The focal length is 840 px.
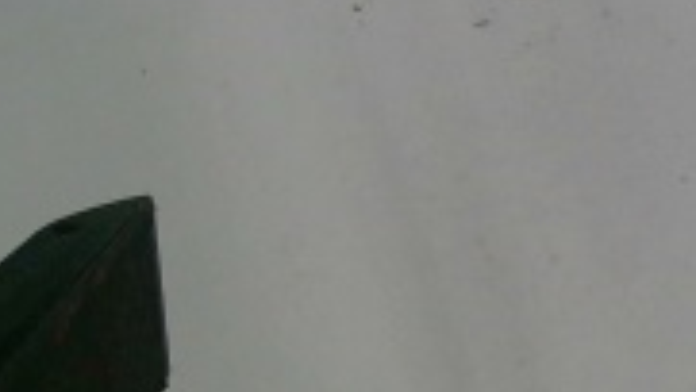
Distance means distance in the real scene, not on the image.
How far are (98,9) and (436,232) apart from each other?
13.5 cm

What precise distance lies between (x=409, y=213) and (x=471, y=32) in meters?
0.06

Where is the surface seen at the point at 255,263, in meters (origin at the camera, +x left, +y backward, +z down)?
(0.029, -0.272, 0.022)

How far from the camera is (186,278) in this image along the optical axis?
273mm

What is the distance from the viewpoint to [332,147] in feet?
0.90

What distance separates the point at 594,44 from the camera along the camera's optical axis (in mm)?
272

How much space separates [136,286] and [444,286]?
18.1 cm

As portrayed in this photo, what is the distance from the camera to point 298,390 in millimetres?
266

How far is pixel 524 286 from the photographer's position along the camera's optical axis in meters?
0.26

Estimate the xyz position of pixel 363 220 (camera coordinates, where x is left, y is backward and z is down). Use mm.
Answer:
(-6, -271, 8)

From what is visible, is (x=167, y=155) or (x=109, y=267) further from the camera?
(x=167, y=155)

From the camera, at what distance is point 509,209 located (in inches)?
10.53

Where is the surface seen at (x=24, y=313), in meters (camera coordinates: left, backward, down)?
(0.028, -0.074, 0.010)

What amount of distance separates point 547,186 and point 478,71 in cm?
4.4

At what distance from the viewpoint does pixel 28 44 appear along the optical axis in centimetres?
28.6

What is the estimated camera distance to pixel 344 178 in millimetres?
273

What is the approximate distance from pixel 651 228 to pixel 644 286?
1.9 centimetres

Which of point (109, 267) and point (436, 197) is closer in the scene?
point (109, 267)

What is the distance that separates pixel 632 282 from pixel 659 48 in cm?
7.9

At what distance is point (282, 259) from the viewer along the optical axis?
0.889 feet
